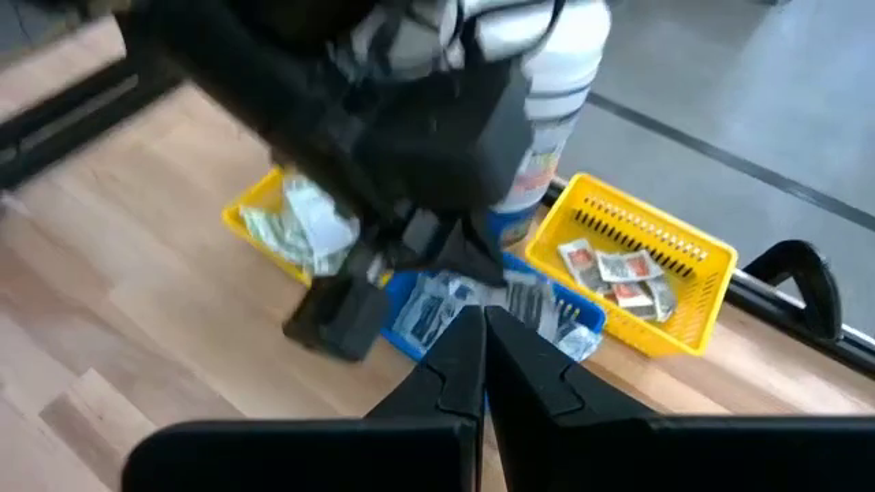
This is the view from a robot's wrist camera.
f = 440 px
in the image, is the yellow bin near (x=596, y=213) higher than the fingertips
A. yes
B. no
A
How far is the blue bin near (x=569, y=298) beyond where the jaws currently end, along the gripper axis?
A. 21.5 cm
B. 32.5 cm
A
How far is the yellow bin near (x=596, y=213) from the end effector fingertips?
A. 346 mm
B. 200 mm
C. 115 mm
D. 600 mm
A
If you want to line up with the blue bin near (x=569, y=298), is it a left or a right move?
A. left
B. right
B
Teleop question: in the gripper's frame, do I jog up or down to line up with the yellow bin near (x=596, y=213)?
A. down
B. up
A
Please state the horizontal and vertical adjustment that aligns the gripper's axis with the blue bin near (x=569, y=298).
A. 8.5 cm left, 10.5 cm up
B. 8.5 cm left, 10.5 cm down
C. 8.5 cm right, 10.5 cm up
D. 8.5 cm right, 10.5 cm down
D
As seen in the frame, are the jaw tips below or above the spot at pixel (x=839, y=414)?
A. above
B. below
A
